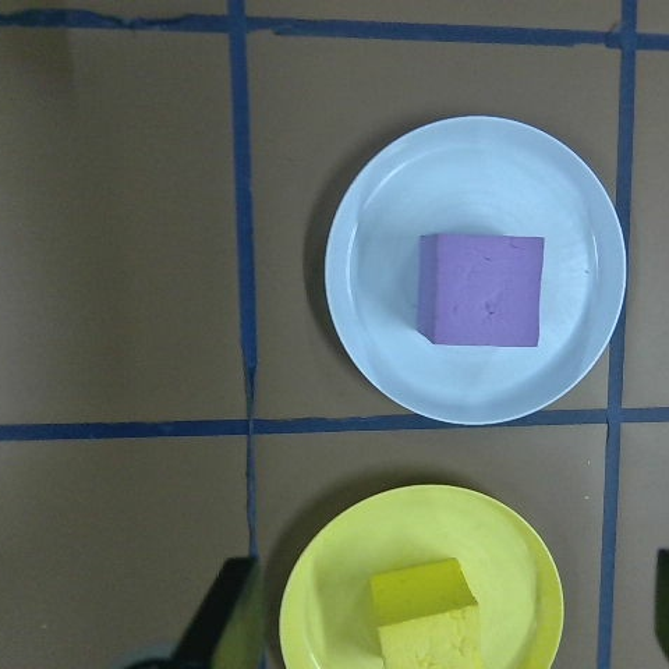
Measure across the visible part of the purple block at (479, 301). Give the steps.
Physical size ≈ 6.1 cm
Edge pixels: (478, 345), (482, 235)
Size in pixels = sqrt((482 - 478)^2 + (345 - 235)^2) = 110 px
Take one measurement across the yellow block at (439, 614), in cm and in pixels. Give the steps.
Physical size ≈ 6.1 cm
Edge pixels: (377, 620), (477, 612)
Size in pixels = sqrt((477 - 377)^2 + (620 - 612)^2) = 100 px
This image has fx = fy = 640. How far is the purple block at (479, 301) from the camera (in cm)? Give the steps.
Depth = focal length * physical size / size in pixels = 640 * 6.1 / 110 = 35.5 cm
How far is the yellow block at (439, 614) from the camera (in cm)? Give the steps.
Depth = focal length * physical size / size in pixels = 640 * 6.1 / 100 = 39.0 cm
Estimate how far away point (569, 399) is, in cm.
44.0
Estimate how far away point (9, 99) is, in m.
0.38
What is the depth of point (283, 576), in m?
0.43
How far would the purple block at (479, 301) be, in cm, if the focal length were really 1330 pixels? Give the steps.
Depth = focal length * physical size / size in pixels = 1330 * 6.1 / 110 = 73.8 cm
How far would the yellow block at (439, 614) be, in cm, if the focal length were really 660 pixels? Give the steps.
Depth = focal length * physical size / size in pixels = 660 * 6.1 / 100 = 40.3 cm
